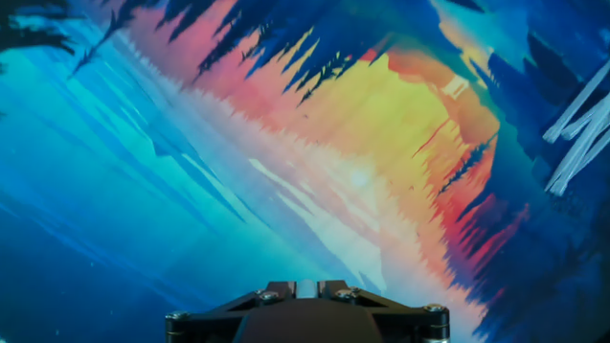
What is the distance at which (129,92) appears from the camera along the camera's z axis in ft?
1.70

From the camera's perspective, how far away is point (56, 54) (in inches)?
20.05

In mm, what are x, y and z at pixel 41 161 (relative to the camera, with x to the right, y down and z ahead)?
(-310, -12, 515)

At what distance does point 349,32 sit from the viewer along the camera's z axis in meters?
0.53

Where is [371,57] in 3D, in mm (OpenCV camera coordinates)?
(82, -140, 538)

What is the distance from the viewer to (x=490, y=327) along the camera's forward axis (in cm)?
57.1

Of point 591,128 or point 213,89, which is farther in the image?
point 591,128

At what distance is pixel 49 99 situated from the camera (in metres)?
0.51

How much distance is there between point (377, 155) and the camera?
0.55 m

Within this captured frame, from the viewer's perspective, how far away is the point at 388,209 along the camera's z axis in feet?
1.80

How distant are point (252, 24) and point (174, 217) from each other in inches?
9.90

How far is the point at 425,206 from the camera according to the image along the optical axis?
1.815ft

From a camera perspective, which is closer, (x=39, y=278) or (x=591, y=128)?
(x=39, y=278)

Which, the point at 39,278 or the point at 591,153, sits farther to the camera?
the point at 591,153

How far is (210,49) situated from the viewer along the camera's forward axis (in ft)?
1.71

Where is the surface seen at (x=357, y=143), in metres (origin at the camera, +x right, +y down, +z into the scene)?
(0.066, -0.035, 0.542)

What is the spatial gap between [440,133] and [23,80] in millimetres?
504

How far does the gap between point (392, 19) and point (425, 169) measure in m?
0.19

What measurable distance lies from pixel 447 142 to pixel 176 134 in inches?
13.27

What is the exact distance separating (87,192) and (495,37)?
0.54m

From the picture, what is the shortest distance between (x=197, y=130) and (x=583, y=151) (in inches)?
19.48
